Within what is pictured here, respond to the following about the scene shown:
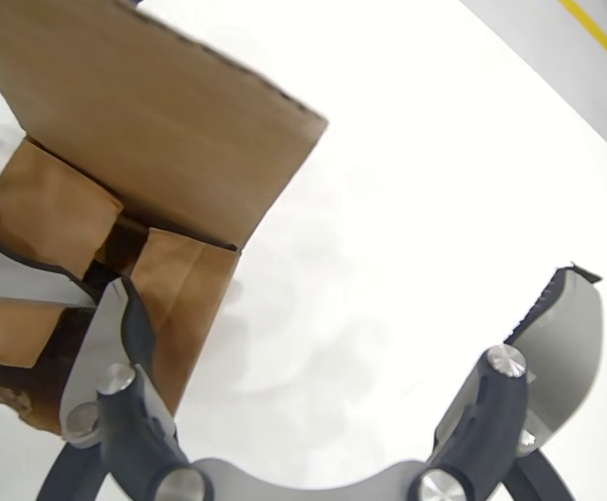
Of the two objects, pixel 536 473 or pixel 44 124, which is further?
pixel 44 124

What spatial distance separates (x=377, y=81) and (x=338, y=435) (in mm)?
243

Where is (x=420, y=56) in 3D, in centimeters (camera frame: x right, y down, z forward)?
(8.8, -14.9, 26.6)

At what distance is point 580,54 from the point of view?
1369 millimetres

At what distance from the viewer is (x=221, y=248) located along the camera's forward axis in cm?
13.1

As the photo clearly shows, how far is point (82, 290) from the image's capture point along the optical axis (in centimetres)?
11.5

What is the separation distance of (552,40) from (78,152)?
71.76 inches

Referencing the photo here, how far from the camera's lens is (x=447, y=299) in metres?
0.245

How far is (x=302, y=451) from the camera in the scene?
0.673 ft

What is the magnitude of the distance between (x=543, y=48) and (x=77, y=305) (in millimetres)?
1764

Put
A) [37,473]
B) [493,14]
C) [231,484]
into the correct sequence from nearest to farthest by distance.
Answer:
[231,484], [37,473], [493,14]

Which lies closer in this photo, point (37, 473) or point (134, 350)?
point (134, 350)

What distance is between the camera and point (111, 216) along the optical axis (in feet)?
0.406

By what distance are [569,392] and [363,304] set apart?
0.157 metres

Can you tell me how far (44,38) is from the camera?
0.064 metres

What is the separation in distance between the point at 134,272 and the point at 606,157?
407 mm

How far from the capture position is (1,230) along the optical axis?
0.381 feet

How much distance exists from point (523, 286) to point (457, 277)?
6.5 cm

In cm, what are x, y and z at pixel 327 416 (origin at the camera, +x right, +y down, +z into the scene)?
(1.2, 10.2, 21.2)

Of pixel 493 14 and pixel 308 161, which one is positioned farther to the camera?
pixel 493 14

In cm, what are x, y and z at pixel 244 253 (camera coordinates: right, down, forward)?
(-3.7, 0.2, 21.3)

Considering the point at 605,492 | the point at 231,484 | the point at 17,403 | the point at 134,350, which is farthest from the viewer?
the point at 605,492

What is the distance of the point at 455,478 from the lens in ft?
0.188
